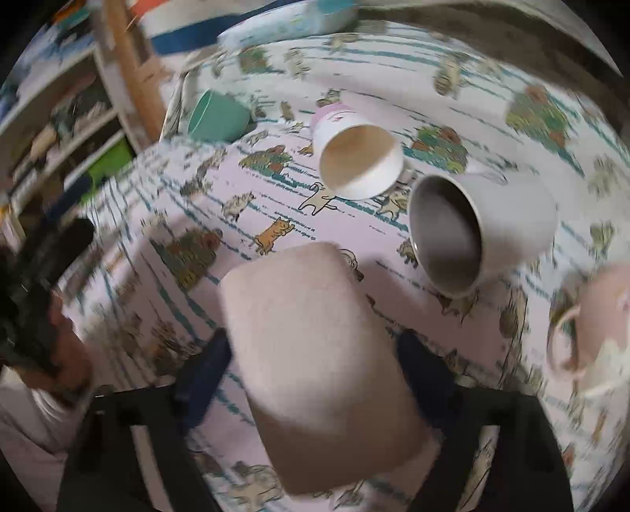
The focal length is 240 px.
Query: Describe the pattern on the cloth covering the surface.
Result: The pale cloth is printed with small cartoon animals, green bushes and blue-green lines.
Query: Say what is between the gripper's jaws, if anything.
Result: A plain beige, cup-like object
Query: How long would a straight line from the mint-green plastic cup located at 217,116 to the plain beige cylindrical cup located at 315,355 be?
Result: around 15.4 in
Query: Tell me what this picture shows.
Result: A gripper with dark jaws is around a beige cup-like object above a patterned cloth where several other cups and mugs lie, with a hand and a dark device at the left and cluttered shelves behind.
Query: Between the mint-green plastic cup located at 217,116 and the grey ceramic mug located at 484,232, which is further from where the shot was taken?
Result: the mint-green plastic cup
